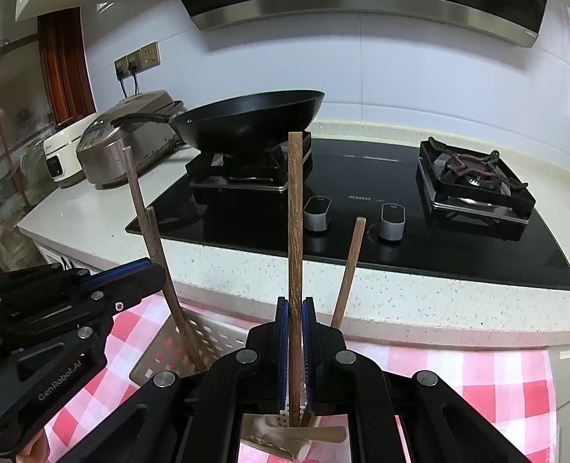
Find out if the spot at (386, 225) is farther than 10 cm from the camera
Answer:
Yes.
